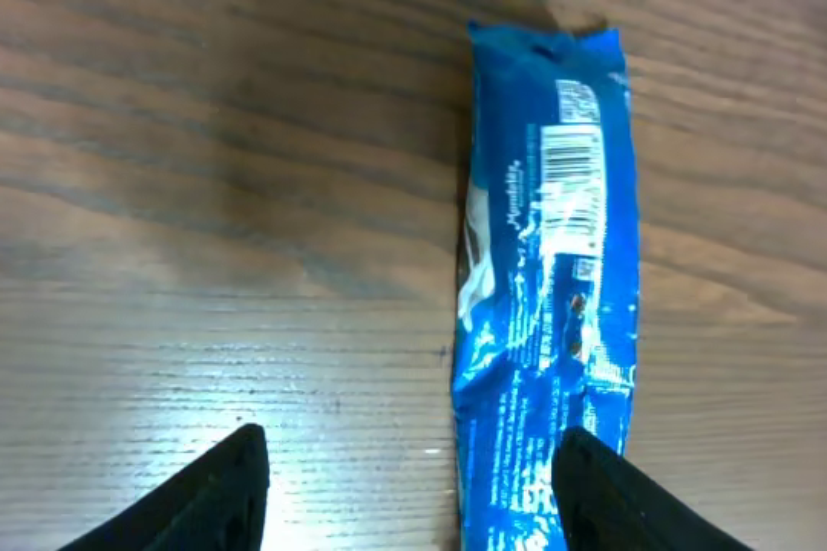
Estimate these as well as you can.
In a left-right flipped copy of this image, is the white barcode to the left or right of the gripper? left
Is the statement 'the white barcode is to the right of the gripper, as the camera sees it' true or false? true
